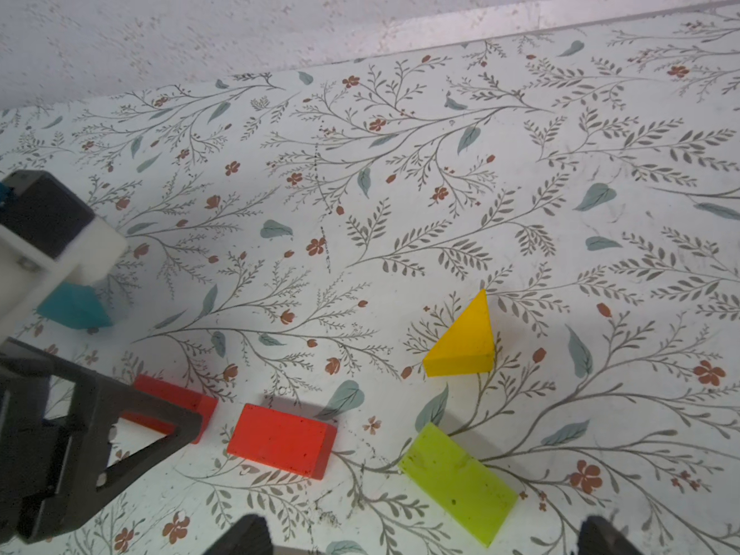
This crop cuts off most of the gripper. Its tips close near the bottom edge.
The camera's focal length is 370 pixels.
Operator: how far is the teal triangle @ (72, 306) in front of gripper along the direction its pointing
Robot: approx. 19.8 cm
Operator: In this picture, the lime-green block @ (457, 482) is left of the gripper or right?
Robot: right
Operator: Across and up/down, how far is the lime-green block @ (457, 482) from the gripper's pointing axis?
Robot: 1.7 cm right; 7.0 cm down
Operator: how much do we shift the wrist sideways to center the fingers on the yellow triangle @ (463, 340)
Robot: 2.2 cm right
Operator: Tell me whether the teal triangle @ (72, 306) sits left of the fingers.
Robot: yep
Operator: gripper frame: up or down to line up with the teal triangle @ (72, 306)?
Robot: down
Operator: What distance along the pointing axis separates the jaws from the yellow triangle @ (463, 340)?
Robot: approx. 12.8 cm
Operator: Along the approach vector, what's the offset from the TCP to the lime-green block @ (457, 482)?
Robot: approx. 8.1 cm
